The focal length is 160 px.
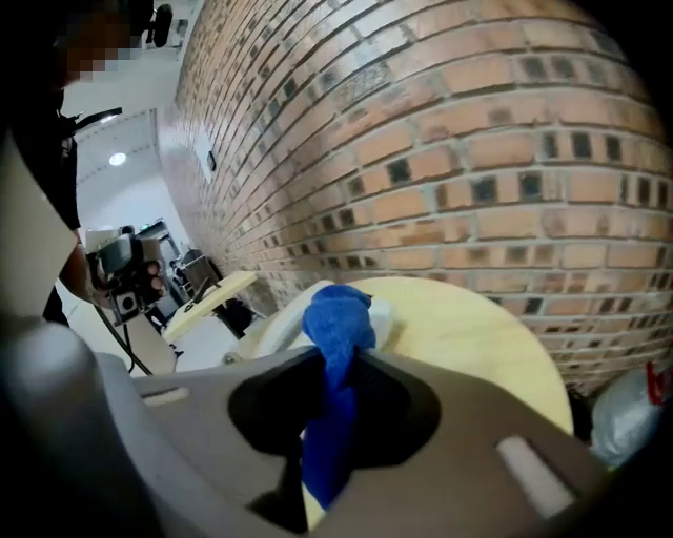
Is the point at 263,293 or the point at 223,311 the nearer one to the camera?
the point at 223,311

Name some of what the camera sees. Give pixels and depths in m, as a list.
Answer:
- cloth (338,326): 0.100 m
- phone (277,326): 0.232 m

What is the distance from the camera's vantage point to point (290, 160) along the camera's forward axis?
376 millimetres

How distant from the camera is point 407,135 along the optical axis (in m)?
0.211

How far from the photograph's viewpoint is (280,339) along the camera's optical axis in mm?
224

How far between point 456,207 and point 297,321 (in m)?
0.332

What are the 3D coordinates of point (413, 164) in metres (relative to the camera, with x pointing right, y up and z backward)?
(0.134, 0.182, -0.234)

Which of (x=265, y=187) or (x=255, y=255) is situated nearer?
(x=265, y=187)

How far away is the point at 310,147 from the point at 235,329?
1.213 metres

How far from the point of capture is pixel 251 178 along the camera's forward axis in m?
0.516

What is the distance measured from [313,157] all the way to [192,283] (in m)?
2.832

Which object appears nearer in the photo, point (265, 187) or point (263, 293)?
point (265, 187)

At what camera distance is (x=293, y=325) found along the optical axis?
0.774 feet

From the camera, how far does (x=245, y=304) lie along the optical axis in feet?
6.784

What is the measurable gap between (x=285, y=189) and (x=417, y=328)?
1.632ft

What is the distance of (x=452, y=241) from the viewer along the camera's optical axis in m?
0.264

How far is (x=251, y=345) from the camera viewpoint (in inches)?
13.10

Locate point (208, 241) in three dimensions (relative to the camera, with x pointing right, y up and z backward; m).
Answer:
(-1.658, 0.347, -1.705)
